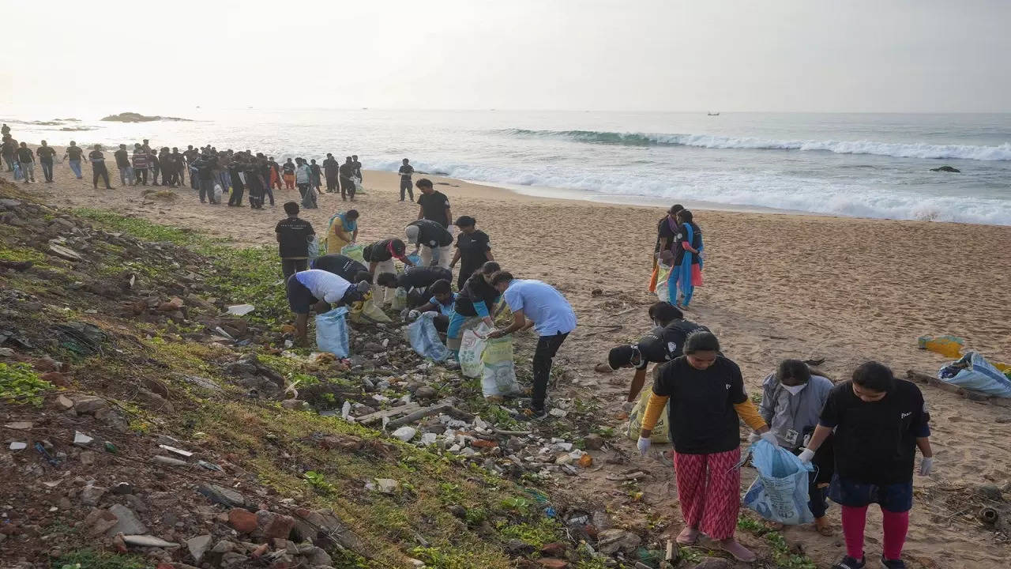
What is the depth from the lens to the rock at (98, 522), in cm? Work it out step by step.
Opposite edges: (84, 521), (116, 521)
Actual size across the view ≈ 14.3 cm
Apparent size = 116 − 84 = 32 px
Focal length ≈ 670 px
Depth = focal length × actual size ÷ apparent size = 670 × 14.3 ÷ 32 = 299.4 cm
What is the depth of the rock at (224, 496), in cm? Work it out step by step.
Opposite edges: (198, 488), (245, 502)
Actual size across the view ≈ 25.5 cm
Apparent size = √((245 − 198)² + (502 − 488)²) = 49 px
Depth = focal length × actual size ÷ apparent size = 670 × 25.5 ÷ 49 = 348.7 cm
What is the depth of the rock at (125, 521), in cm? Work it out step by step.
Opposite edges: (110, 530), (147, 530)
Actual size across the view ≈ 16.7 cm
Apparent size = 147 − 110 = 37 px
Depth = focal length × actual size ÷ apparent size = 670 × 16.7 ÷ 37 = 302.4 cm
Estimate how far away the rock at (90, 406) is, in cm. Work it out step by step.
Opposite edges: (73, 405), (108, 405)
Actual size across the view ≈ 20.3 cm
Apparent size = 108 − 73 = 35 px
Depth = focal length × actual size ÷ apparent size = 670 × 20.3 ÷ 35 = 388.6 cm
